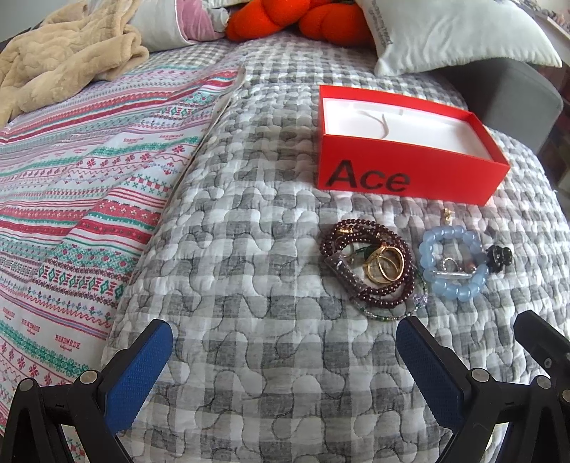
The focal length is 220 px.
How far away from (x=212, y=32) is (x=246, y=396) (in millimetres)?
886

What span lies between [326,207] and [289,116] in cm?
14.4

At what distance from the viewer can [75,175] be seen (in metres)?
0.32

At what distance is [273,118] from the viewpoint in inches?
11.31

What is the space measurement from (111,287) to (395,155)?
289mm

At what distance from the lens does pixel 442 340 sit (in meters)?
0.15

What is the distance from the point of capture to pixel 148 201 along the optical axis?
28.7 cm

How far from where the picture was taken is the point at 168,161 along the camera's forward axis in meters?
0.30

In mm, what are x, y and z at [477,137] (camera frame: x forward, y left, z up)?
(210, -205, 110)

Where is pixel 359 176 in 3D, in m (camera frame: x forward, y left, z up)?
(0.207, -0.061, 0.052)

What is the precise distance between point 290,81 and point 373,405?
0.46 m

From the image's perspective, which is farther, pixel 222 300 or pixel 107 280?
pixel 107 280

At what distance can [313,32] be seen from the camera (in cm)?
52.7

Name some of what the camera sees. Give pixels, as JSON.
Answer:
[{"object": "dark red bead strand", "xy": [406, 284]}]

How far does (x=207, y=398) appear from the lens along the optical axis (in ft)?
0.43

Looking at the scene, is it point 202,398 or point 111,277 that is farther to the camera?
point 111,277

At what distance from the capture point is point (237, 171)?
23.7 cm

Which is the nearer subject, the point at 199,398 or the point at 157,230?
the point at 199,398
